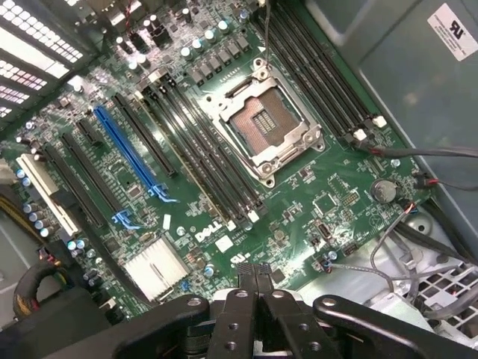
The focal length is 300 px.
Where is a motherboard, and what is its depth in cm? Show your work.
Position in the image: (205, 157)
Edge pixels: (77, 260), (344, 63)
Span in pixels = √((344 - 77)² + (260 - 63)²) = 332 px
True span ≈ 30.9 cm
Depth = focal length · true span / span in pixels = 300 · 30.9 / 332 = 27.9 cm
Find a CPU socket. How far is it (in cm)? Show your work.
Position in the image: (267, 126)
Edge pixels: (237, 85), (292, 159)
Span in pixels = √((292 - 237)² + (159 - 85)²) = 92 px
True span ≈ 8.3 cm
Depth = focal length · true span / span in pixels = 300 · 8.3 / 92 = 27.1 cm
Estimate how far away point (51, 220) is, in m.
0.278
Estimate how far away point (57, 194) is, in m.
0.257
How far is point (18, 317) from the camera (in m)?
0.211
